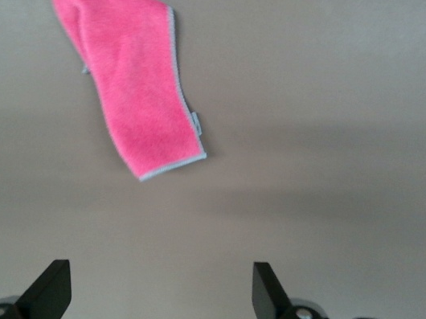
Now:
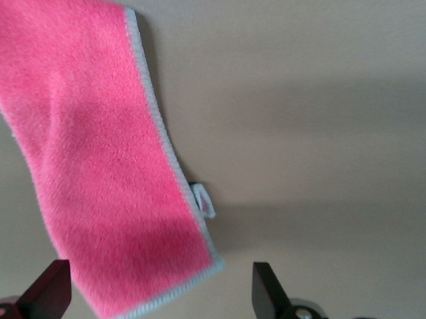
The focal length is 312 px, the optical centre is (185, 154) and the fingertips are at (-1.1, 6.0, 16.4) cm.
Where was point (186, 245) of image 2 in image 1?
[187, 141]
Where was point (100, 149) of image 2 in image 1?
[142, 83]
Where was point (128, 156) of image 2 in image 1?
[157, 90]
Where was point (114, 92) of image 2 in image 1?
[154, 52]
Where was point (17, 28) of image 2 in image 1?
[104, 7]
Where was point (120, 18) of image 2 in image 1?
[164, 10]
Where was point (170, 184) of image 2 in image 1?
[179, 109]
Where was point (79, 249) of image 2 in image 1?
[126, 138]
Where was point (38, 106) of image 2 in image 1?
[111, 53]
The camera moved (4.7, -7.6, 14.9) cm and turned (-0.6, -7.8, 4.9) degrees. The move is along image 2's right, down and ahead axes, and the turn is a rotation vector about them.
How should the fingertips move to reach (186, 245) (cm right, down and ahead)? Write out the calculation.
Same point in image 1: (187, 141)
Lens distortion: small
With the camera's turn undone = (187, 141) rotated by (0.6, 7.8, -4.9) degrees = (228, 136)
Shift in y = 136 - 245 = -109 px
Pixels from centre = 136 - 154 = -18 px
Depth = (focal length · move down - pixels from centre · move ahead) / shift = (312 · (-7.6) - (-18) · 14.9) / (-109) = (-2371.2 - (-268.2)) / (-109) = -2103 / (-109) = 19.3 cm
Right of the camera = (x - centre x) · depth / focal length = (186 - 185) · 19.3 / 312 = 0.1 cm
Down from the camera = (y - centre y) · depth / focal length = (245 - 154) · 19.3 / 312 = 5.6 cm
From the fingertips = (right, down, depth) - fingertips = (0.1, 5.6, 19.3) - (-1.1, 6.0, 16.4) = (1.2, -0.4, 2.9) cm
Between the fingers? no
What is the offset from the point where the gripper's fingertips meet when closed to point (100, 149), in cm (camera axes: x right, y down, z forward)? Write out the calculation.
Same point in image 1: (142, 83)
Lens distortion: small
With the camera's turn undone = (142, 83) rotated by (0.6, 7.8, -4.9) degrees = (179, 82)
Shift in x = 179 - 100 = 79 px
Pixels from centre = 179 - 185 = -6 px
Depth = (focal length · move right - pixels from centre · move ahead) / shift = (312 · 4.7 - (-6) · 14.9) / 79 = (1466.4 - (-89.4)) / 79 = 1555.8 / 79 = 19.7 cm
Right of the camera = (x - centre x) · depth / focal length = (100 - 185) · 19.7 / 312 = -5.4 cm
Down from the camera = (y - centre y) · depth / focal length = (149 - 154) · 19.7 / 312 = -0.3 cm
From the fingertips = (right, down, depth) - fingertips = (-5.4, -0.3, 19.7) - (-1.1, 6.0, 16.4) = (-4.3, -6.3, 3.3) cm
Between the fingers? no
